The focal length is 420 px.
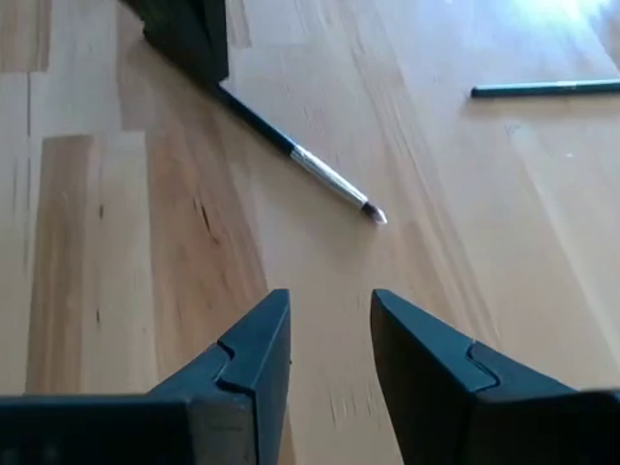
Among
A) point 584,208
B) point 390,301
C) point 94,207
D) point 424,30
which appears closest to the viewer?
point 390,301

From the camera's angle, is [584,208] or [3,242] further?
[584,208]

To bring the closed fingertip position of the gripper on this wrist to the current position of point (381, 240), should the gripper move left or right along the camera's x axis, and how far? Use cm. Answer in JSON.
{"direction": "right", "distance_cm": 2.3}

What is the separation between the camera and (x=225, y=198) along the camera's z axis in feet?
0.588

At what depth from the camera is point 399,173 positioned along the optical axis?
0.645 ft

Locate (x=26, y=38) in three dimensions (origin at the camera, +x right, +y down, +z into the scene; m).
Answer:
(-0.142, -0.097, 0.203)

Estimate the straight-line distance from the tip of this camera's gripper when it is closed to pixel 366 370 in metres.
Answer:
0.059

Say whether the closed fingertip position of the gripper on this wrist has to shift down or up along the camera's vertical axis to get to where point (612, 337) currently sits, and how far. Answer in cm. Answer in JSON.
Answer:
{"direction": "down", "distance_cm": 2.5}

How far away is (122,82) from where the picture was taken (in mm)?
199

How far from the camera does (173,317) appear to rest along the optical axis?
0.155 m

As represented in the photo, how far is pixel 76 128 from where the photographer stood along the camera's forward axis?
0.184 m

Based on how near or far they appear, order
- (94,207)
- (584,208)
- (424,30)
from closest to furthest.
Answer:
(94,207), (584,208), (424,30)

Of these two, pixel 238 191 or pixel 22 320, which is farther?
pixel 238 191

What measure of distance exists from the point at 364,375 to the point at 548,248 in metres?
0.103

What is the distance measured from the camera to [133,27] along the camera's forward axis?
0.705 feet

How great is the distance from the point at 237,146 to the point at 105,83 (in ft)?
0.239

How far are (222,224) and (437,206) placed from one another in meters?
0.096

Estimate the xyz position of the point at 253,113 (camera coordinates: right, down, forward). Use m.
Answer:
(-0.027, -0.056, 0.195)

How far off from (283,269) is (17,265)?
0.102 metres

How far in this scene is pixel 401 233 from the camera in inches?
7.21

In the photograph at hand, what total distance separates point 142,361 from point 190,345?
0.68 inches

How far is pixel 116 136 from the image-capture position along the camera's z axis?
0.609ft

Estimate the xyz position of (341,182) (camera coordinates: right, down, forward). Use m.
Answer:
(0.014, -0.022, 0.187)

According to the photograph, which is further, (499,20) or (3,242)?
(499,20)

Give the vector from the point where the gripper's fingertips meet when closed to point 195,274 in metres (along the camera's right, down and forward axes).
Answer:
(-0.052, -0.002, 0.054)

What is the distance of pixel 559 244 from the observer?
7.51 inches

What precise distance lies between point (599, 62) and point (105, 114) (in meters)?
0.275
